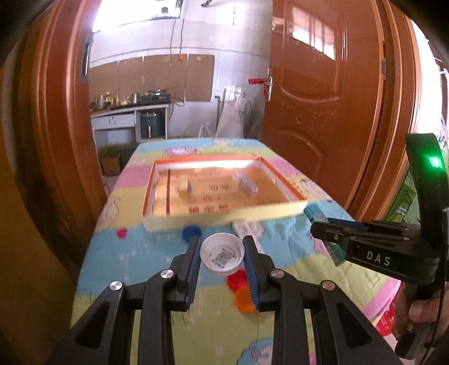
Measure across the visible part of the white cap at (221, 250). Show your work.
Physical span ≈ 2.9 cm
Edge pixels: (218, 273), (225, 232)
Span in pixels = √((225 - 218)² + (273 - 232)²) = 42 px
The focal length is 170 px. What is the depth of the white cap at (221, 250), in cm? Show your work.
Depth = focal length · physical span / span in pixels = 170 · 2.9 / 42 = 11.7 cm
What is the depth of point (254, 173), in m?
0.449
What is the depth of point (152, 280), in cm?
6.8
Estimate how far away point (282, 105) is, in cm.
90.6
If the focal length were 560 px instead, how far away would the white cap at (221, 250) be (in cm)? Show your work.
Depth = focal length · physical span / span in pixels = 560 · 2.9 / 42 = 38.7 cm
